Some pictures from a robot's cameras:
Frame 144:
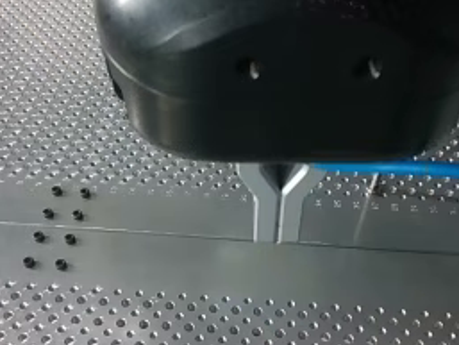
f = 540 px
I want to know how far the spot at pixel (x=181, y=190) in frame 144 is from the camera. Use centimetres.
58.2 cm
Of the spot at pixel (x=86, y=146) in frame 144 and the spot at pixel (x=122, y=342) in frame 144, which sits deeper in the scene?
the spot at pixel (x=86, y=146) in frame 144
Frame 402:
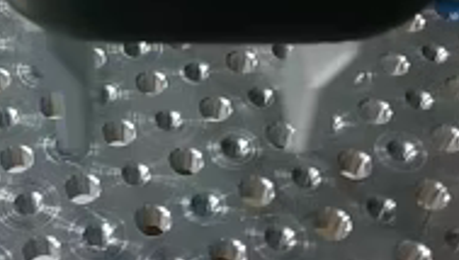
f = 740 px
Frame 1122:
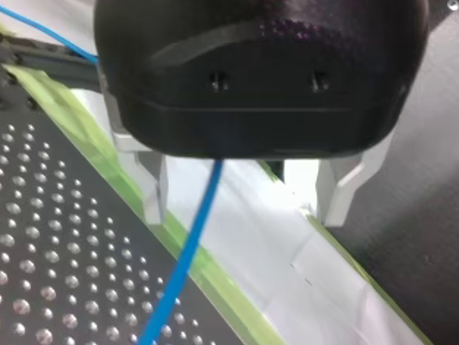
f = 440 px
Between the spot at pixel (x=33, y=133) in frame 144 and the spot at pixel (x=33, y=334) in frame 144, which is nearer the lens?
the spot at pixel (x=33, y=334) in frame 144
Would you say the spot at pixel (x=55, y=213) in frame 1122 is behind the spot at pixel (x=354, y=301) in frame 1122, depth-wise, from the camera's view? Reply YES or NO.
NO
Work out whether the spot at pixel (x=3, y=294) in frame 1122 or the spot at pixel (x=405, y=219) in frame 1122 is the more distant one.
the spot at pixel (x=405, y=219) in frame 1122
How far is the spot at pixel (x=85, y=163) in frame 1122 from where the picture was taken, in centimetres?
37.2 cm
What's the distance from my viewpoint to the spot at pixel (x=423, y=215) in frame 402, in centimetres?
19.7 cm
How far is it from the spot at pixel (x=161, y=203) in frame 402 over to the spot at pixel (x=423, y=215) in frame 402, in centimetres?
6.7 cm
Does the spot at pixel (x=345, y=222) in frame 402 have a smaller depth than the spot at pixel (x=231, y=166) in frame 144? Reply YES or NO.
YES
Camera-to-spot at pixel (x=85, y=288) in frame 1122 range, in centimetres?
27.2 cm
